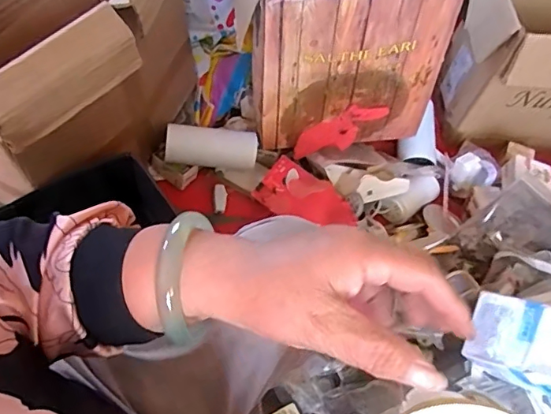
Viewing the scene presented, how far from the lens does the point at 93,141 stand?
79.8 centimetres

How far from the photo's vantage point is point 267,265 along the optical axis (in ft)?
0.819

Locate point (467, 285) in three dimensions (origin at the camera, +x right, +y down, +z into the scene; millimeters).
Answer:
(289, 119, 808)

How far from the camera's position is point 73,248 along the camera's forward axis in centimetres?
28.4

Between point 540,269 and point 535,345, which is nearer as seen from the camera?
point 535,345

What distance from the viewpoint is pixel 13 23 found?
87.5 centimetres

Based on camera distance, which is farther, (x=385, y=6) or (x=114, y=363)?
(x=385, y=6)

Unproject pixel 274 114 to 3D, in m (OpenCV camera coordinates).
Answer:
(-0.005, -0.170, 0.915)

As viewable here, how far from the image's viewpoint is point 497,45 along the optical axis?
94.0 cm

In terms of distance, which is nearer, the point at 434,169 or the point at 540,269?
the point at 540,269

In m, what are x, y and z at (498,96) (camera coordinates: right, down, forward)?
(0.428, -0.217, 1.023)

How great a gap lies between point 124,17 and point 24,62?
5.87 inches

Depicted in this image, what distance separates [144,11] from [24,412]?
0.585 meters

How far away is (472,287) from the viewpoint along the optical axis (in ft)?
2.626

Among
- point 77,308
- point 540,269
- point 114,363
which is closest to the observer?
point 77,308

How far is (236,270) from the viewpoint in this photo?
0.251 m

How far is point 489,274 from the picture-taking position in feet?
2.909

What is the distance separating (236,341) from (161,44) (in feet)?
1.936

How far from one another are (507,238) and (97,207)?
761mm

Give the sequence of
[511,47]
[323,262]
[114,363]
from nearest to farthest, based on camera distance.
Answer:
[323,262] < [114,363] < [511,47]

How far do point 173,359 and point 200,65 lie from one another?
32.86 inches

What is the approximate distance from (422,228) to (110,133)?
0.600m

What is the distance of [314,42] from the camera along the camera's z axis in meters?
0.765
